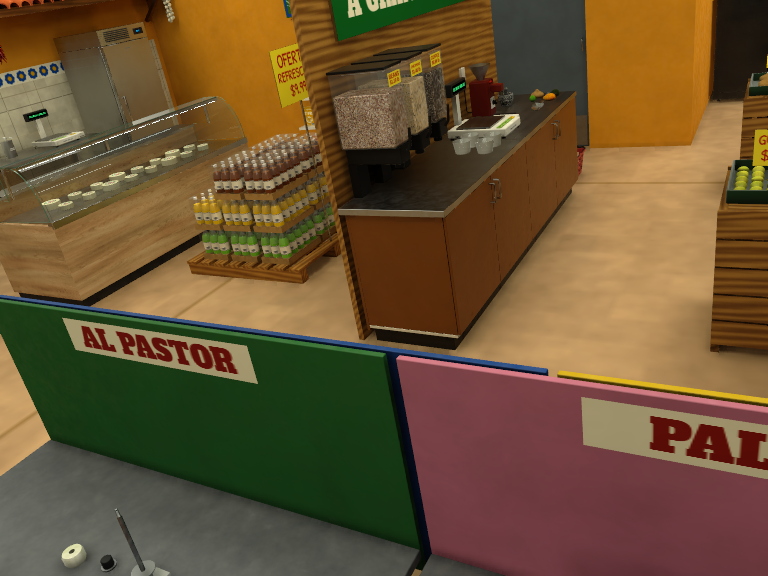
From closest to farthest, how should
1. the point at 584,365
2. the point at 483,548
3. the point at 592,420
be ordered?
the point at 592,420
the point at 483,548
the point at 584,365

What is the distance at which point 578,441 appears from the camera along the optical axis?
125.4 centimetres

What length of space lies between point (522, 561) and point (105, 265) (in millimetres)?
4931

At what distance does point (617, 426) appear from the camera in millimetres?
1197

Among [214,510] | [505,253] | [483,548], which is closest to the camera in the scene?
[483,548]

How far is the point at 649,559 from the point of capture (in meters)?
1.303

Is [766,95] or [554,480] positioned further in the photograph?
[766,95]

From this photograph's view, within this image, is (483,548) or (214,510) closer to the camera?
(483,548)

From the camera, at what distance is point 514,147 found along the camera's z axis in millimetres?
4398

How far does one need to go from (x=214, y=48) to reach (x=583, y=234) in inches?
239.22

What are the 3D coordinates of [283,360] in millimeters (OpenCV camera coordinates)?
(-235, 169, 1552)

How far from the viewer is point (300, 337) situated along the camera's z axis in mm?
1531

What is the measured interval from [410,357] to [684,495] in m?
0.567

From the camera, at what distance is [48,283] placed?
551.8cm

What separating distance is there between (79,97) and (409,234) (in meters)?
6.318

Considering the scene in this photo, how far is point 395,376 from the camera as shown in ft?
4.716

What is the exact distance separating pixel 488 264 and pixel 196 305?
2.355 m

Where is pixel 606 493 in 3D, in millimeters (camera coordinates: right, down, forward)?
(429, 396, 1279)

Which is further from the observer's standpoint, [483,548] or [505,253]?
[505,253]

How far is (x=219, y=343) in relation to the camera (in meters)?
1.637

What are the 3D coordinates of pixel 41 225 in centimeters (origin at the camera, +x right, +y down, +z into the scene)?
(-268.3, -49.0, 520.1)

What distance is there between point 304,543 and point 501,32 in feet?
21.489

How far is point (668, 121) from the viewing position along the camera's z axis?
6699mm
